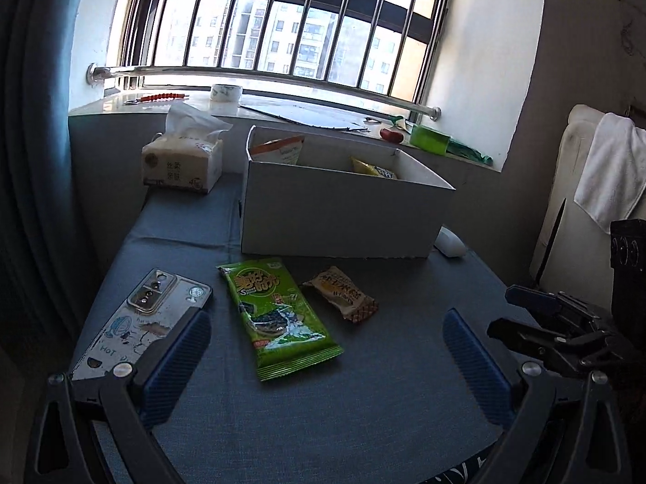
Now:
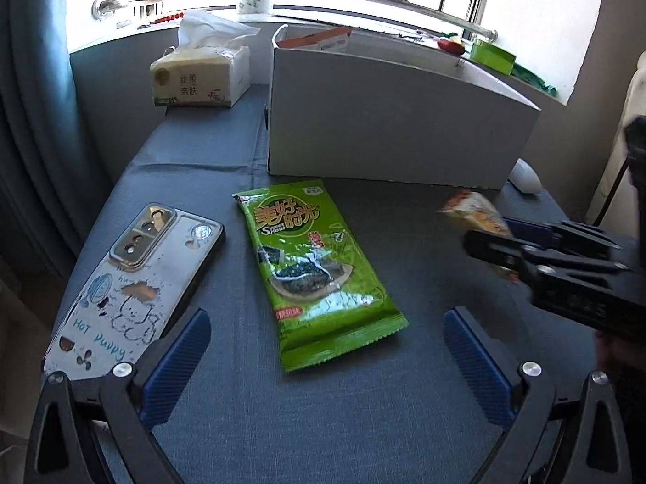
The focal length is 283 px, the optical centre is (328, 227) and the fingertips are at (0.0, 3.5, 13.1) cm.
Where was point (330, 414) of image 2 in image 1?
[294, 410]
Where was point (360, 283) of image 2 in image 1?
[309, 326]
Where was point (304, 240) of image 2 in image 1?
[269, 299]
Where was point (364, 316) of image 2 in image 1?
[313, 346]
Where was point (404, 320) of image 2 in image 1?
[341, 349]
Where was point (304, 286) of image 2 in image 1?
[271, 327]
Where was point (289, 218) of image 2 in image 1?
[259, 284]
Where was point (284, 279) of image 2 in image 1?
[257, 323]
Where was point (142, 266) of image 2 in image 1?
[154, 312]
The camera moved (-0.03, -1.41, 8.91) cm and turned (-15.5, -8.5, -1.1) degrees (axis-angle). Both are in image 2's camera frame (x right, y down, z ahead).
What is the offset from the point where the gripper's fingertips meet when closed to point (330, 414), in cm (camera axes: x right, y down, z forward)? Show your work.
Same point in image 1: (294, 410)
Lens distortion: noticeable, but triangulation still works here
Corrected for the turn = (294, 410) rotated by (15.5, 8.5, 1.1) degrees = (336, 315)
Disparity in y = 315 - 414 = -99 px
Pixels from centre = 315 - 227 = 88 px
Depth = (focal length * move down - pixels from centre * move ahead) / disparity = (283 * (-1.41) - 88 * 8.91) / (-99) = (-399.03 - 784.08) / (-99) = -1183.11 / (-99) = 12.0 cm
Right of the camera ≈ 0.1 cm
Down from the camera ≈ 9.5 cm
From the fingertips = (right, down, depth) - fingertips = (0.1, 9.5, 12.0) - (0.0, 3.5, 13.1) = (0.1, 6.0, -1.1) cm
Between the fingers? no
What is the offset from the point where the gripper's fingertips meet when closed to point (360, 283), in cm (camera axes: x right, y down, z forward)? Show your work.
Same point in image 1: (309, 326)
Lens distortion: too large to triangulate
Depth by eye ≈ 17.4 cm
Right of the camera = (x - centre x) * depth / focal length = (360 - 328) * 17.4 / 283 = 2.0 cm
Down from the camera = (y - centre y) * depth / focal length = (283 - 227) * 17.4 / 283 = 3.4 cm
From the fingertips = (right, down, depth) - fingertips = (2.0, 3.4, 17.4) - (0.0, 3.5, 13.1) = (2.0, -0.1, 4.3) cm
Between the fingers? no
